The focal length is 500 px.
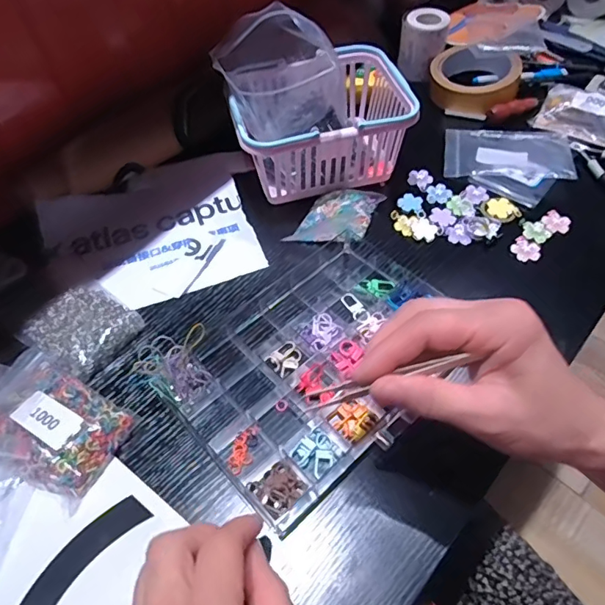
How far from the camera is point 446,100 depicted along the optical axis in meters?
0.542

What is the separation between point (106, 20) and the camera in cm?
53.9

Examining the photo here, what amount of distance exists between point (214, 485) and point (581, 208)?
0.405 metres

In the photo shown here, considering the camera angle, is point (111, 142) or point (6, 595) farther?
point (111, 142)

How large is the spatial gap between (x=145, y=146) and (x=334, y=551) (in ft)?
1.281

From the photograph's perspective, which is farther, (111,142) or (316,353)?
(111,142)

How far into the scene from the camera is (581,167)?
48.4 cm

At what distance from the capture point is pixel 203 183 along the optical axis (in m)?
0.495

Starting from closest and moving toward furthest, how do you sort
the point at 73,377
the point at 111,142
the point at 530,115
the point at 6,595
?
the point at 6,595 → the point at 73,377 → the point at 111,142 → the point at 530,115

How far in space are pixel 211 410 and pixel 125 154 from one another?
269 mm

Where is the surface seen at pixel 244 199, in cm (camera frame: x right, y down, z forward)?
(-5.6, -10.1, 48.6)

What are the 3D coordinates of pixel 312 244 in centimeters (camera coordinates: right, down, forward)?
(0.9, -5.2, 45.1)

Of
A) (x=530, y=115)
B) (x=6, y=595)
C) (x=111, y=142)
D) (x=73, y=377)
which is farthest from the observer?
(x=530, y=115)

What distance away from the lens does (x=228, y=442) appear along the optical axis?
1.128 feet

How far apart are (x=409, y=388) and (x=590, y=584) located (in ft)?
2.903

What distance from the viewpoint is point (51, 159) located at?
1.490 feet

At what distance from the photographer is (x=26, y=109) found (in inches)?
17.63

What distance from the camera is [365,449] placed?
0.337 meters

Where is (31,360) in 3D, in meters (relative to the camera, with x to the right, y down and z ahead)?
(-0.206, 0.044, 0.380)

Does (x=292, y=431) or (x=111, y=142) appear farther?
(x=111, y=142)

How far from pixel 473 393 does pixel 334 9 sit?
0.527 m

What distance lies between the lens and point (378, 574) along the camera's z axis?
0.991ft

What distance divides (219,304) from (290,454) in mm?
143
